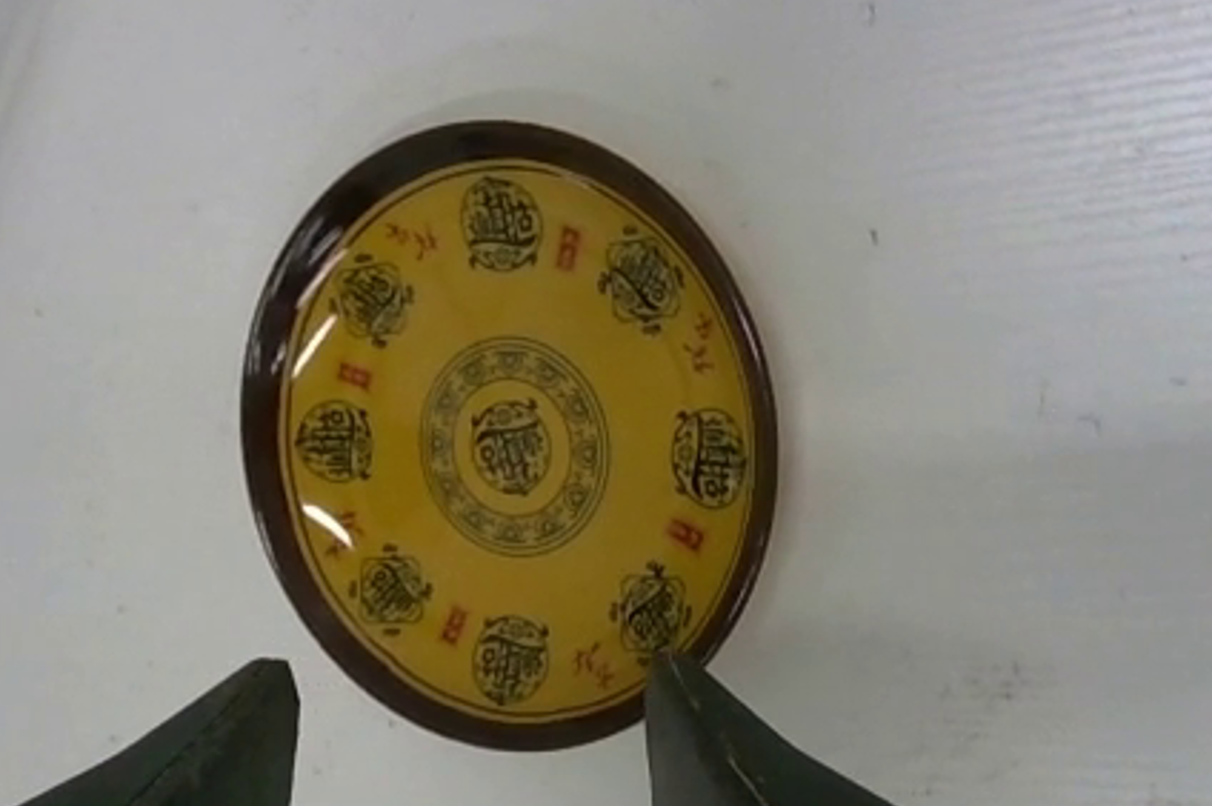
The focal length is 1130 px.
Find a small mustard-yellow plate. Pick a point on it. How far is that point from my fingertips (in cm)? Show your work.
Where the fingertips would meet: pixel (468, 677), depth ≈ 14.9 cm
Small mustard-yellow plate: pixel (513, 410), depth ≈ 28.0 cm
Ahead = object depth - fingertip depth = 28.0 - 14.9 = 13.1 cm
Right of the fingertips ≈ 0.6 cm
Down from the fingertips ≈ -4.9 cm
Distance = sqrt(ahead^2 + right^2 + down^2) = sqrt(13.1^2 + 0.6^2 + (-4.9)^2) = 14.0 cm
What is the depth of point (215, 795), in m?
0.107
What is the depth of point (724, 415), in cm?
24.9
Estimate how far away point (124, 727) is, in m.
0.392
